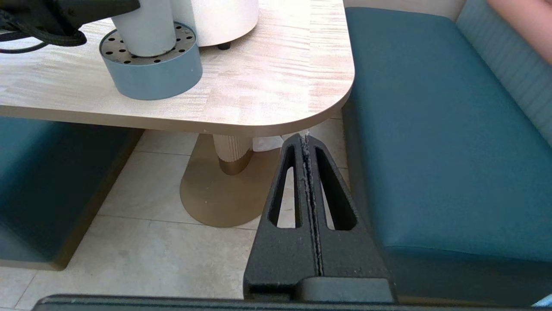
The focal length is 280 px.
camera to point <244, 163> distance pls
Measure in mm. 1190 mm.
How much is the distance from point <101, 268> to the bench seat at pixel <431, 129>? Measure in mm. 1135 mm.
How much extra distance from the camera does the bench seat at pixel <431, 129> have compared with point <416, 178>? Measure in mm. 113 mm.
